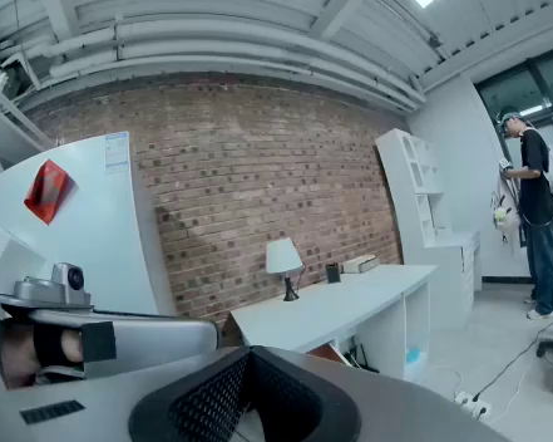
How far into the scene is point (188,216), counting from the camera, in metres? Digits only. 1.056
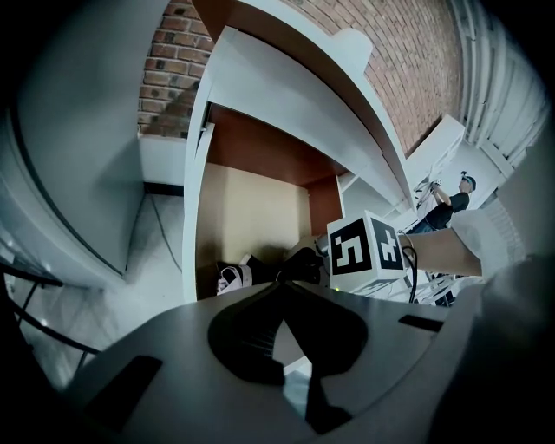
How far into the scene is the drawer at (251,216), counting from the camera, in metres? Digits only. 0.263
